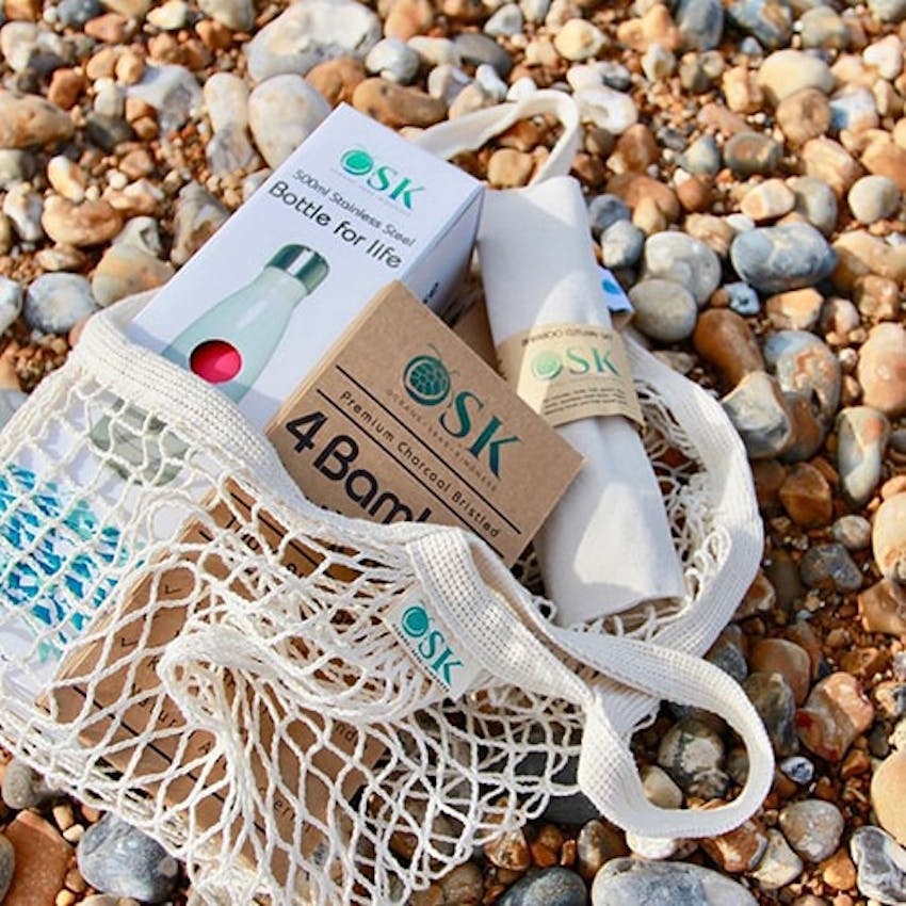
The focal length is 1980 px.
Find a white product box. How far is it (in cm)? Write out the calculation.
Pixel: (314, 258)
Endpoints: (174, 360), (446, 162)
Size in the image = sqrt((446 - 174)^2 + (360 - 162)^2) = 336 px
Real size: about 16.9 cm
Depth = focal length * real size / size in the image = 1980 * 16.9 / 336 = 99.6 cm
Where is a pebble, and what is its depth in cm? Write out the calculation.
Pixel: (662, 884)
Endpoints: (596, 882), (754, 899)
Size in the image = sqrt((754 - 596)^2 + (899 - 882)^2) = 159 px
Real size: about 7.6 cm
Depth = focal length * real size / size in the image = 1980 * 7.6 / 159 = 94.6 cm
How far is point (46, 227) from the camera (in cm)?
116.3
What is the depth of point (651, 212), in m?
1.181
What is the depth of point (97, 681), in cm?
90.8
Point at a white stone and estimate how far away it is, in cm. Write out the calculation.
Pixel: (284, 115)
Endpoints: (262, 156), (304, 79)
Size in the image = sqrt((304 - 262)^2 + (156 - 79)^2) = 88 px
Real size: about 5.2 cm
Depth = focal length * real size / size in the image = 1980 * 5.2 / 88 = 117.0 cm
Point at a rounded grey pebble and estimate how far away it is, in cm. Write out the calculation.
Pixel: (126, 861)
Endpoints: (82, 838), (175, 887)
Size in the image = sqrt((175 - 82)^2 + (887 - 838)^2) = 105 px
Real size: about 5.1 cm
Depth = focal length * real size / size in the image = 1980 * 5.1 / 105 = 96.2 cm
